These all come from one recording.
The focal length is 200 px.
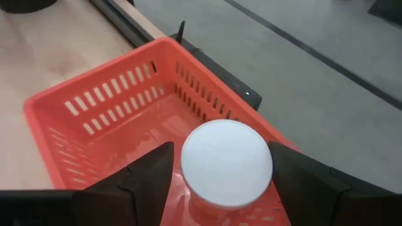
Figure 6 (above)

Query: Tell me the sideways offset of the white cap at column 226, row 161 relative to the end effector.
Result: right by 0.1 centimeters
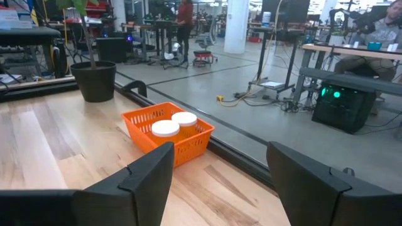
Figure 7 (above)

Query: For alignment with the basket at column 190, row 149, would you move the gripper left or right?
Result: left
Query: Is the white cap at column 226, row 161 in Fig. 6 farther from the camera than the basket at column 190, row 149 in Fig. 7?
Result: nope
